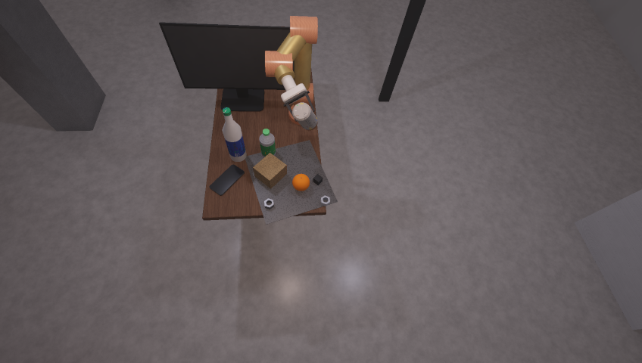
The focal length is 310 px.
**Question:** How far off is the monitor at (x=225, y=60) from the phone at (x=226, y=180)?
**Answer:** 0.56m.

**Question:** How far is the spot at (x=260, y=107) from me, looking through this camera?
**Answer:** 1.60m.

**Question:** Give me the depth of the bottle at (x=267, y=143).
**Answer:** 1.35m.

